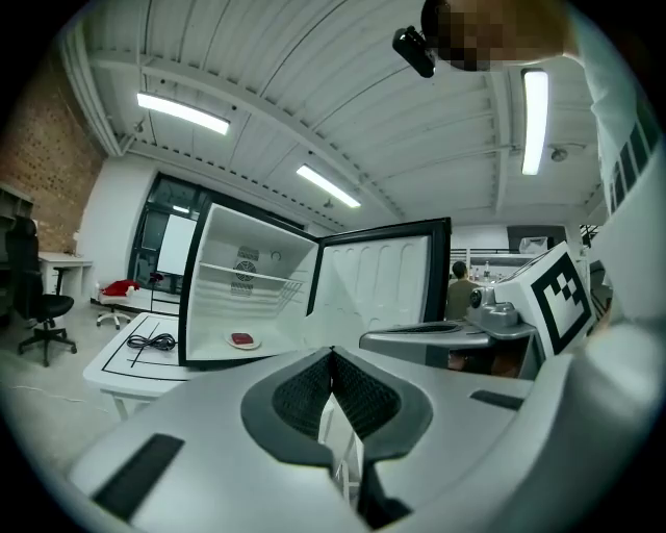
> Say how much deeper pixel (360, 172) sits than pixel (280, 140).
1.8 feet
> What depth does the camera see pixel (285, 204) at?
11.2 feet
> If you measured from the camera, would pixel (382, 229) or pixel (332, 297) be closer?
Pixel (382, 229)
> I wonder if pixel (390, 217) is further away from the camera than pixel (309, 182). True or false?
True
